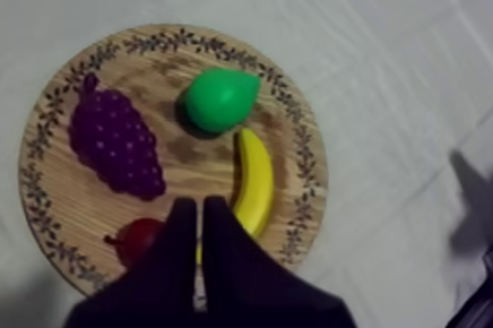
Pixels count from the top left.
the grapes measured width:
71 mm
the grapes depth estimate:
404 mm
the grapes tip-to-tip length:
118 mm
